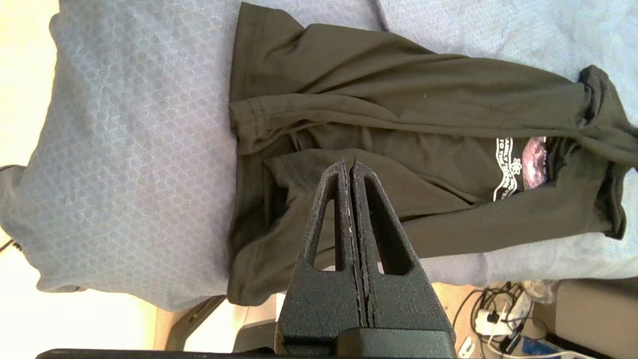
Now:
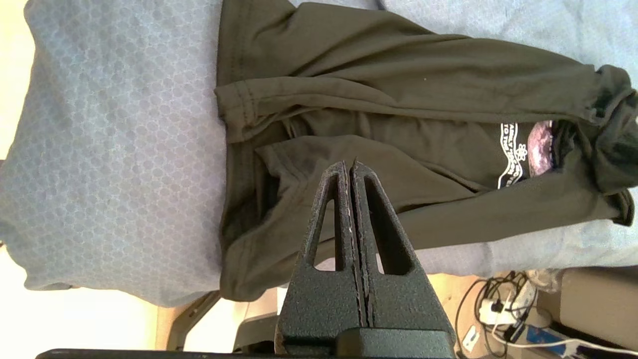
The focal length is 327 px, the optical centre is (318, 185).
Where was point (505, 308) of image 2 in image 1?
[501, 319]
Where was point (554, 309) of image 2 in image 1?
[549, 321]
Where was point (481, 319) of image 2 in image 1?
[477, 329]
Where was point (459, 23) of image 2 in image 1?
[458, 43]
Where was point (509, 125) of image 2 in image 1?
[504, 140]
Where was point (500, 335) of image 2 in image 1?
[495, 346]
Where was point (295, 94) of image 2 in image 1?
[303, 110]
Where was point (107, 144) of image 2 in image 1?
[125, 153]
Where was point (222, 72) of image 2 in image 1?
[235, 87]
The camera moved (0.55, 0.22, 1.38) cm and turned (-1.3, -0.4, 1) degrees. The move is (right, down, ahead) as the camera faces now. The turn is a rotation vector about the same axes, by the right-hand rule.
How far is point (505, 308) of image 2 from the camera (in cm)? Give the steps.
In image 1: (501, 319)
Lens distortion: small
Without the rotation = (501, 319) rotated by (1.3, 0.4, -1) degrees = (505, 308)
Shift in x = 505 - 505 = 0 px, too small to triangulate
Estimated depth ≈ 107.7 cm
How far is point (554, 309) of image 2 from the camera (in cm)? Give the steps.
In image 1: (549, 321)
Lens distortion: small
Without the rotation = (549, 321) rotated by (1.3, 0.4, -1) degrees = (553, 309)
Shift in x = 553 - 554 = -1 px, too small to triangulate
Estimated depth ≈ 115.0 cm
